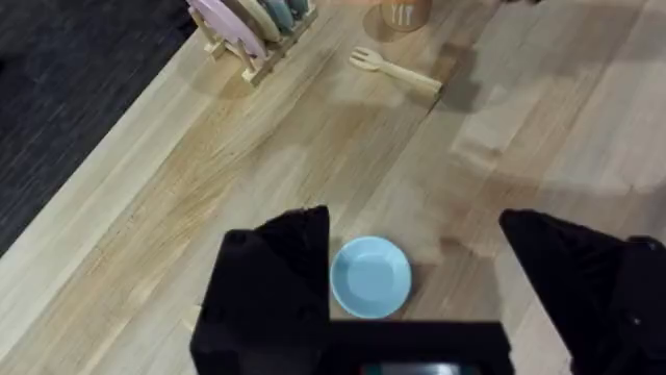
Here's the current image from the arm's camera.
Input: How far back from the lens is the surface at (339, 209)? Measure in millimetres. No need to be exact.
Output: roughly 404 millimetres
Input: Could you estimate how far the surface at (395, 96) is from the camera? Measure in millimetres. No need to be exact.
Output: roughly 435 millimetres
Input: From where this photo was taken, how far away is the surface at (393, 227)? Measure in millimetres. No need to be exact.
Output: roughly 392 millimetres
